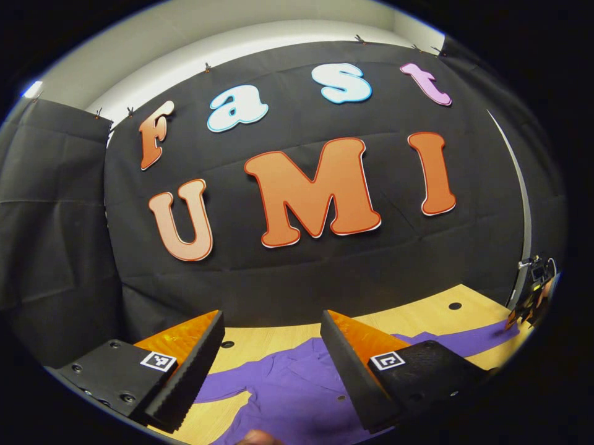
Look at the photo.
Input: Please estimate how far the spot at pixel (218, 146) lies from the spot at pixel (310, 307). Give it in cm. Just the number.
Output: 76.9
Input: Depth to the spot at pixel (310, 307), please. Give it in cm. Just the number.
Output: 69.5
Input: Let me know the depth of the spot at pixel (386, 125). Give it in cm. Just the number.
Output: 54.9
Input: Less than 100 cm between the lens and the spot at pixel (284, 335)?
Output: yes
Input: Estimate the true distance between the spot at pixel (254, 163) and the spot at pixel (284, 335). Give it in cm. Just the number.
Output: 72.7
